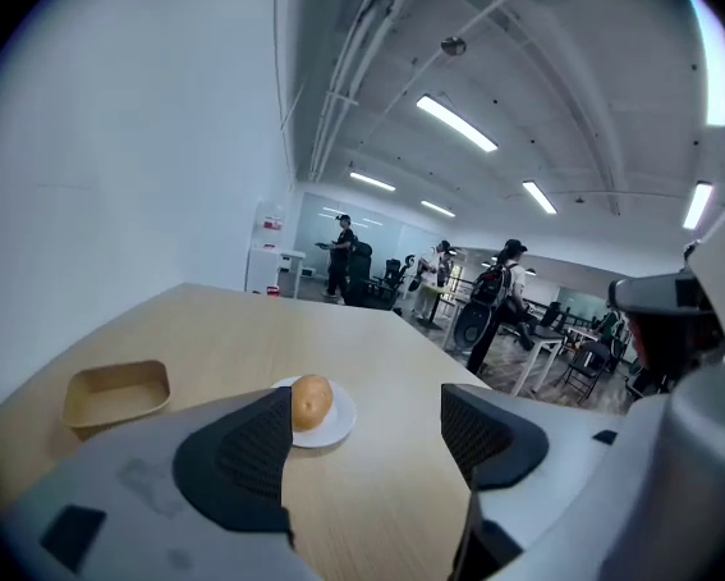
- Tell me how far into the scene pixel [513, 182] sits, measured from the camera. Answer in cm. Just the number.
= 324.5
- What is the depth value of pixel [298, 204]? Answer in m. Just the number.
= 4.576
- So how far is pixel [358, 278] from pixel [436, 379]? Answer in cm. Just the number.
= 182.2
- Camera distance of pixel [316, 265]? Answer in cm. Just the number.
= 499.9
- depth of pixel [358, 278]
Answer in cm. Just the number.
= 221.7
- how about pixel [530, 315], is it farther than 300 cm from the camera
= no
